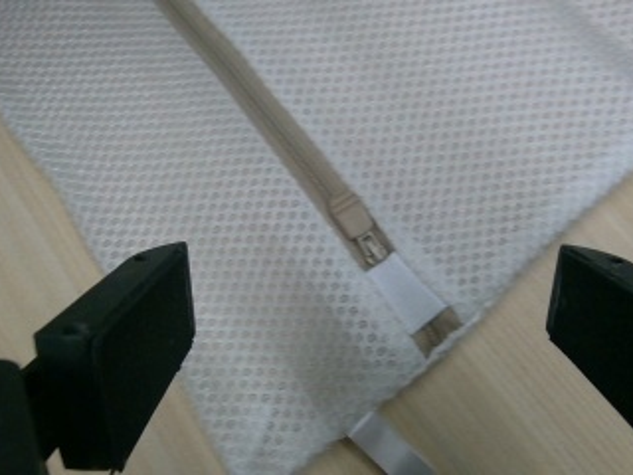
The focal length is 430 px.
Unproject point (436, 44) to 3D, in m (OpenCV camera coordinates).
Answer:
(0.046, -0.073, 0.161)

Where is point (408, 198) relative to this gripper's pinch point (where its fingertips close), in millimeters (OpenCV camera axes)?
(19, -20, 40)

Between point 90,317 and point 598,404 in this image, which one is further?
point 598,404

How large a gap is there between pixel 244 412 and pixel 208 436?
0.01m

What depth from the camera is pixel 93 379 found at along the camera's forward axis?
0.204ft

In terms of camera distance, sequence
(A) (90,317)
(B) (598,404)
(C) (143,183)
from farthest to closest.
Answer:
(C) (143,183)
(B) (598,404)
(A) (90,317)

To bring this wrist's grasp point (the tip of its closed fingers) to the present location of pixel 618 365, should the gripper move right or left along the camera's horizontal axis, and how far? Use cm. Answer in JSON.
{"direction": "right", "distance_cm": 4.0}

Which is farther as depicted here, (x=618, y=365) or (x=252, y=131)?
(x=252, y=131)

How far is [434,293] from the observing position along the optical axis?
145 mm

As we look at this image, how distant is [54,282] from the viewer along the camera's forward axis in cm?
15.7

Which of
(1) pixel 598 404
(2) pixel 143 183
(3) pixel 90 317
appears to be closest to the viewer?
(3) pixel 90 317

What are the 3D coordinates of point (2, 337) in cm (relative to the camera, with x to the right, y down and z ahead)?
(-11.0, 3.5, 15.5)

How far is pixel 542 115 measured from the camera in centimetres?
15.3

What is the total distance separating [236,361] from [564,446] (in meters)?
0.11

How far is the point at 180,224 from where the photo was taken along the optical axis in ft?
0.52

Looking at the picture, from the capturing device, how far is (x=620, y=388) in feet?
0.24

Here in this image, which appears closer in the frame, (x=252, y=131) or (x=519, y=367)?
(x=519, y=367)

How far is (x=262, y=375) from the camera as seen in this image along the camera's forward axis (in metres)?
0.14

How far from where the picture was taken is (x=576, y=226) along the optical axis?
0.474 feet

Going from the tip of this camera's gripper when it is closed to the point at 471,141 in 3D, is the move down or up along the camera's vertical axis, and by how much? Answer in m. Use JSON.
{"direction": "up", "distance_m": 0.041}

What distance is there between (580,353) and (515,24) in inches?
5.18

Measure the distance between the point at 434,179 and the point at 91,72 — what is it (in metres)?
0.14

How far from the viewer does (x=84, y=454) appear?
65mm

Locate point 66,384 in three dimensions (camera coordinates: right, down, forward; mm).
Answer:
(-36, 21, 62)

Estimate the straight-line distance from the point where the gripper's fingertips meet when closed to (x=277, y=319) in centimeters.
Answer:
5.0

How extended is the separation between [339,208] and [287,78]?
0.181ft
